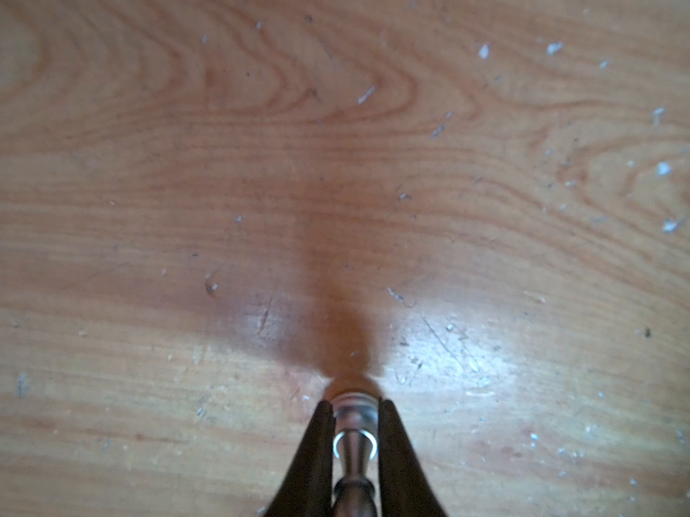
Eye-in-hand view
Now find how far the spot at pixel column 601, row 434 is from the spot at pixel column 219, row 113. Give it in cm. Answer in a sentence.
In the real scene, the spot at pixel column 219, row 113 and the spot at pixel column 601, row 434 are separated by 17.7 centimeters, point to point.
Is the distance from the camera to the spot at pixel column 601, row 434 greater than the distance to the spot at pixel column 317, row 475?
Yes.
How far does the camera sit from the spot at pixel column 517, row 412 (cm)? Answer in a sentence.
The spot at pixel column 517, row 412 appears at a camera distance of 11.3 centimeters.
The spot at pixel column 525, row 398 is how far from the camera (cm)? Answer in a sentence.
Looking through the camera, the spot at pixel column 525, row 398 is about 11.1 centimeters away.
